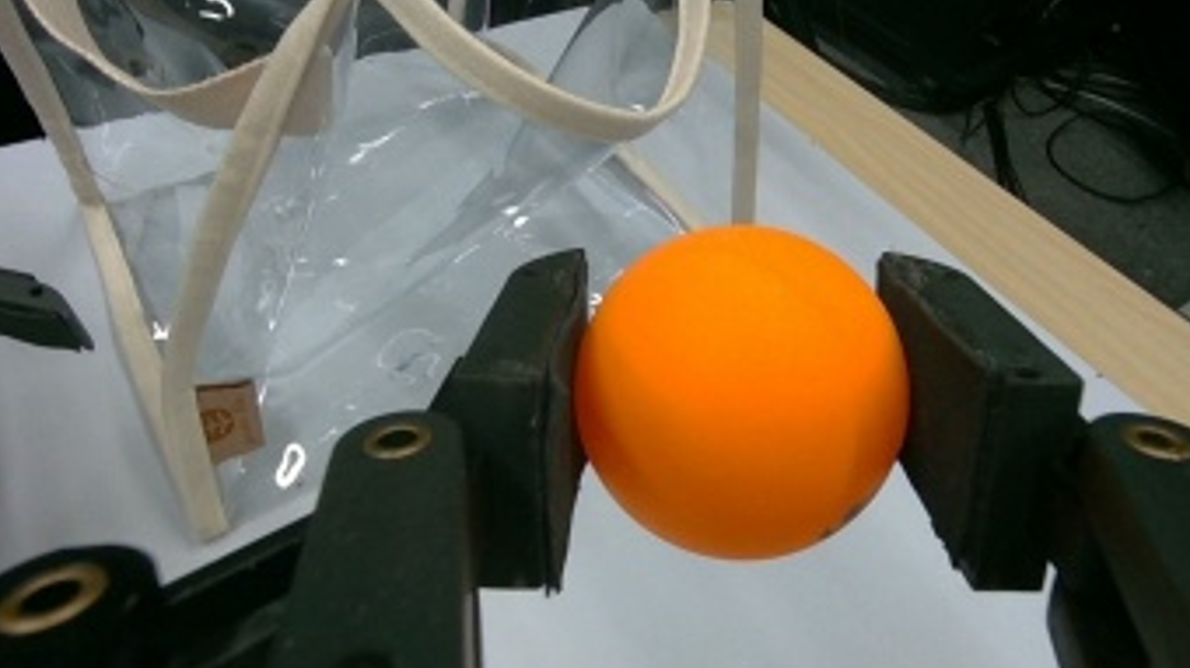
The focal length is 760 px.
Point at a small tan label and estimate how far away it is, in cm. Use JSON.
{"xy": [225, 400], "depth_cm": 25.2}
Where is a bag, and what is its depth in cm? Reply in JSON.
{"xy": [348, 47], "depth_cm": 20.7}
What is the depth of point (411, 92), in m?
0.454
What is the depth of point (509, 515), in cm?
7.6
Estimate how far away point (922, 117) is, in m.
1.612
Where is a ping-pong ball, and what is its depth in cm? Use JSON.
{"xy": [740, 372], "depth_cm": 8.2}
